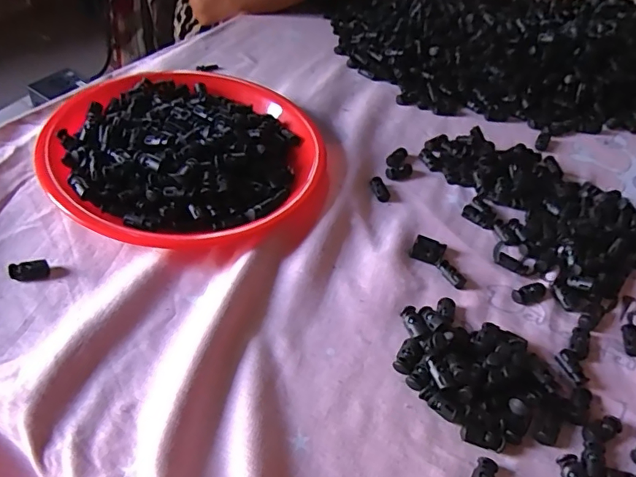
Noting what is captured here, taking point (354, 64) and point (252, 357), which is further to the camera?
point (354, 64)

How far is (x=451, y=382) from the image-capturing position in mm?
327

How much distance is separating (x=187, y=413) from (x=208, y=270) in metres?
0.128

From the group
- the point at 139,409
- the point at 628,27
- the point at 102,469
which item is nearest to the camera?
the point at 102,469

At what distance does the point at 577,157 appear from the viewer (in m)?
0.567

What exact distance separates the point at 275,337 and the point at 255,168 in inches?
6.43

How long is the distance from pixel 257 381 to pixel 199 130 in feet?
0.797

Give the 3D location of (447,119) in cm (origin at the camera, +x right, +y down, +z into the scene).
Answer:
(15.2, -13.9, 59.7)

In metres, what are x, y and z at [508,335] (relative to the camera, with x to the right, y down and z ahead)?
(0.145, 0.075, 0.372)

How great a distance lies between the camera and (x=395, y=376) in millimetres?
345

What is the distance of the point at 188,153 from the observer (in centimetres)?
42.3

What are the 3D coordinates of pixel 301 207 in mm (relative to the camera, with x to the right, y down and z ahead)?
(-16, -26, 432)

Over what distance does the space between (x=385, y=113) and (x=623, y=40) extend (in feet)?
1.121

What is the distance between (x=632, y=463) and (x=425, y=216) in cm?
24.9

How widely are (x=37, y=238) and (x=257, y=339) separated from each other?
202mm

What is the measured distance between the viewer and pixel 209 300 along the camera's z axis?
36.7 centimetres

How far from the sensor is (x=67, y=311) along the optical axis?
0.339 meters

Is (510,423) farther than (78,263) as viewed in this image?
No

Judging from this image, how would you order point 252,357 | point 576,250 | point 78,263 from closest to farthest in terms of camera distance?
point 252,357 → point 78,263 → point 576,250

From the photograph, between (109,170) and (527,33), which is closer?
(109,170)

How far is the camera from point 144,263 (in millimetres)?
376

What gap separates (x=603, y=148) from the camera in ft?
1.925

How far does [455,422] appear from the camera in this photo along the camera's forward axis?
1.059ft
